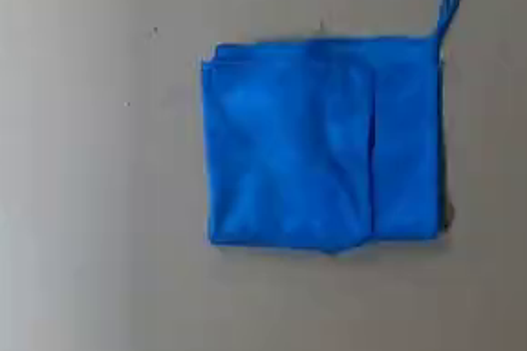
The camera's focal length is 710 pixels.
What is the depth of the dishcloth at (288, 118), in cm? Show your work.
Physical size ≈ 17.1 cm
Edge pixels: (203, 123), (441, 111)
Size in pixels = √((441 − 203)² + (123 − 111)²) = 238 px
Distance = focal length × physical size / size in pixels = 710 × 17.1 / 238 = 51.0 cm
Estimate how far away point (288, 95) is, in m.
0.500
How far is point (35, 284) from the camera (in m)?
0.548
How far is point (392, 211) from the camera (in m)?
0.516
